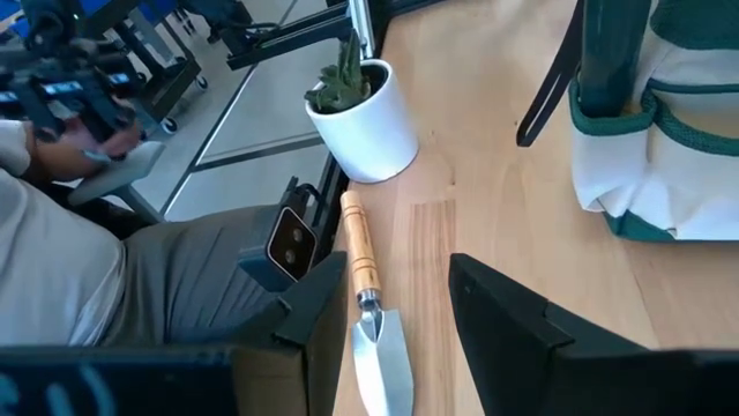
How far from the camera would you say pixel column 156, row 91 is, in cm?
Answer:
286 cm
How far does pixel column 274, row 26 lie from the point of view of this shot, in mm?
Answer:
633 mm
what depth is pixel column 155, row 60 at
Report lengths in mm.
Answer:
3128 mm
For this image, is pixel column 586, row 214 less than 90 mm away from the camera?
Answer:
no
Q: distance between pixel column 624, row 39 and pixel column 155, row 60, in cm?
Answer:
372 cm
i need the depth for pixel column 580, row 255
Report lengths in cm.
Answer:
21 cm
